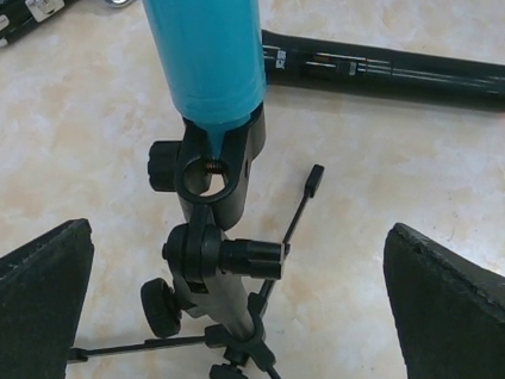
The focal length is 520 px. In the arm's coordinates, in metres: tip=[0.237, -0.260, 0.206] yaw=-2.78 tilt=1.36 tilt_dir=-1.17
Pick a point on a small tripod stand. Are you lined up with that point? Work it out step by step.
Small tripod stand: pixel (211, 260)
Where the gripper would land if lowered straight down: (234, 241)
Error right in the picture ~ -0.006 m
Error up in the picture ~ -0.006 m
Picture right, in the arm's axes = (cos(yaw), sin(yaw)) = (cos(-2.78), sin(-2.78)) = (-0.935, -0.354)
Picture up, in the arm's axes = (-sin(yaw), cos(yaw)) = (0.354, -0.935)
Move = error right * picture right + error up * picture up = -0.006 * (-0.935, -0.354) + (-0.006) * (0.354, -0.935) = (0.003, 0.008) m
New position = tip + move = (0.237, -0.260) + (0.003, 0.008) = (0.240, -0.252) m
Distance to move = sqrt(0.003**2 + 0.008**2) = 0.009 m
Lined up (within 0.02 m)? 0.009 < 0.02, so yes
